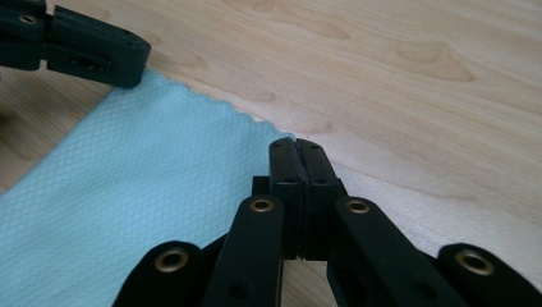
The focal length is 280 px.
Can you tell how far the point at x=243, y=18 is from the camera? (Unit: centimeters) -> Approximately 17.4 cm.
I need to know which of the point at x=151, y=96 and the point at x=74, y=247 is farther from the camera. -> That would be the point at x=151, y=96.
Say the depth of the point at x=408, y=117. (Unit: centimeters) -> I'd say 13.3 cm.
farther from camera: the point at x=168, y=77 or the point at x=322, y=140? -> The farther one is the point at x=168, y=77.
At what distance from the camera does the point at x=123, y=225 appear? (Unit: centimeters) -> Somewhere near 12.1 cm.
Can you estimate how far the point at x=168, y=77 is from the point at x=408, y=117? (Unit: centimeters) -> It comes to 12.9 cm.
